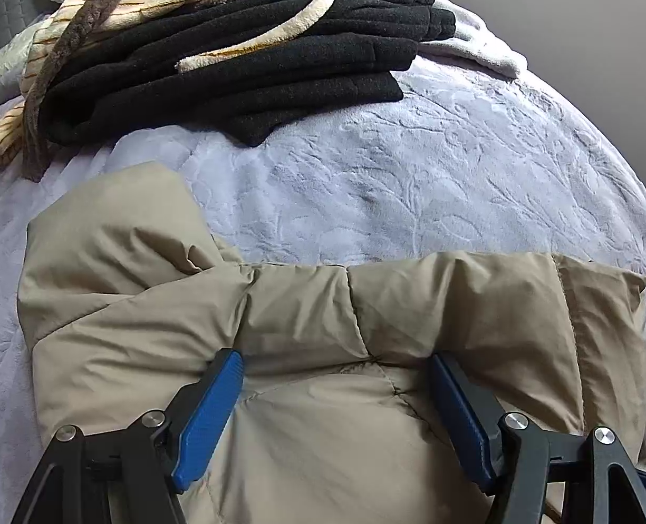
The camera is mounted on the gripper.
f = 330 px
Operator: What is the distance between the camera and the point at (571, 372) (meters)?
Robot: roughly 0.09 m
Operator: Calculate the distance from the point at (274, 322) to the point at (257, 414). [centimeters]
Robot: roughly 4 cm
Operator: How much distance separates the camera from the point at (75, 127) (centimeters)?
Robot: roughly 24 cm
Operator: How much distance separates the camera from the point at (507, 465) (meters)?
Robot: roughly 0.06 m
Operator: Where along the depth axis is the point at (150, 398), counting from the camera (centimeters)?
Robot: roughly 11 cm
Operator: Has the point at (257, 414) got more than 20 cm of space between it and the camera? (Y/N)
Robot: N
